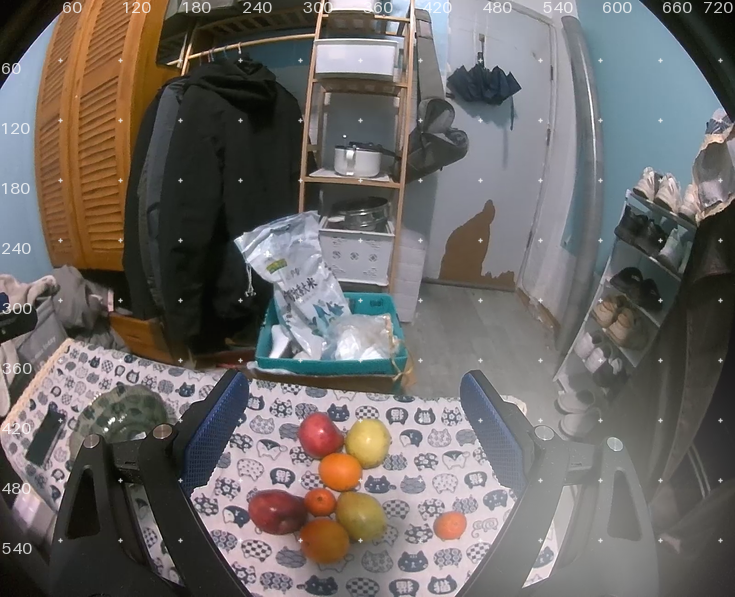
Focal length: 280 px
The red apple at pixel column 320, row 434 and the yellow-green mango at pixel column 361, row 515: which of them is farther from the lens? the red apple
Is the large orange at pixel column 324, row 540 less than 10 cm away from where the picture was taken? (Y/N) N
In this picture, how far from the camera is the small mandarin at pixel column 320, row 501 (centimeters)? 31.0 cm
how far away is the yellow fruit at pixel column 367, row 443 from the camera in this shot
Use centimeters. 38.1 cm
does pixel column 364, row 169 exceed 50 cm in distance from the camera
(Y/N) Y
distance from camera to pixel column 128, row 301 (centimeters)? 92.2 cm
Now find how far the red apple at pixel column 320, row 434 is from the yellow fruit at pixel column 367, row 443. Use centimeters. 7.1 cm
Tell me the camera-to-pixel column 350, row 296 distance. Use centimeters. 84.4 cm
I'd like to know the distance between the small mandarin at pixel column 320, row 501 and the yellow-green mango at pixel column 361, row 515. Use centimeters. 6.2 cm
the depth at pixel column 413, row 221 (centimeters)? 112.4 cm
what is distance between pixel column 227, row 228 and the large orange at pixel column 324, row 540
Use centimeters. 68.3 cm
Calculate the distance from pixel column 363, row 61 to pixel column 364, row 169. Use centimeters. 33.2 cm
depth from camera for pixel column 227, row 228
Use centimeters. 65.4 cm
